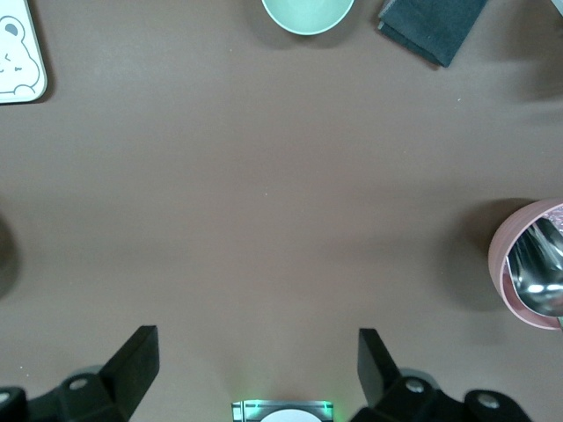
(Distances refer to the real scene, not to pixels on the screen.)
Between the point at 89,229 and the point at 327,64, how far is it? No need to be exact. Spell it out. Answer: Four hundred fifty-five millimetres.
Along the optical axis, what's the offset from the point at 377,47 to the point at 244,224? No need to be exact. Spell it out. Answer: Seventy-eight millimetres.
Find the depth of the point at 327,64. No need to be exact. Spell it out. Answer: Four hundred seventy-seven millimetres.
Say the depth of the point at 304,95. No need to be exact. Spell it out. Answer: Four hundred eighty-nine millimetres.
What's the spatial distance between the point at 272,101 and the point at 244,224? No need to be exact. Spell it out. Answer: One hundred ninety-four millimetres.
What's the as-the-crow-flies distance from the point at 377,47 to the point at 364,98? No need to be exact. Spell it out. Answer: Sixty-nine millimetres.
